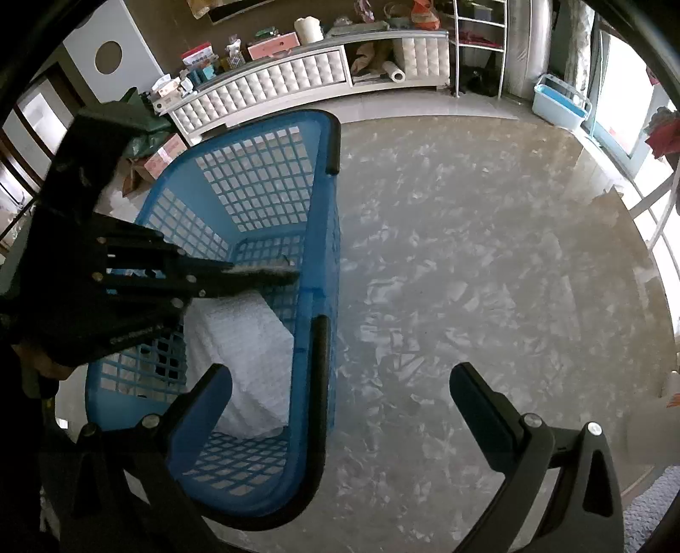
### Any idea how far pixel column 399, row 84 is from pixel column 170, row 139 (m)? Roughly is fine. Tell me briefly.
About 1.46 meters apart.

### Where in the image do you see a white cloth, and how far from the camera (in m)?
column 251, row 345, 0.20 meters

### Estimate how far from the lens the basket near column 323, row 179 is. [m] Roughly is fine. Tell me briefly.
Roughly 0.14 meters.

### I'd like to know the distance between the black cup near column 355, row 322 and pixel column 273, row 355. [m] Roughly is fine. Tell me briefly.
The camera can't see the black cup from here.

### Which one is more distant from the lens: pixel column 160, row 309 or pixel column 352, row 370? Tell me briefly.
It's pixel column 352, row 370.

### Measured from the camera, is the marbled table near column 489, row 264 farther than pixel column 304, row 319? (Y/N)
Y.

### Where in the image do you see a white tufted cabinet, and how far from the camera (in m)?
column 272, row 85, 1.13 meters

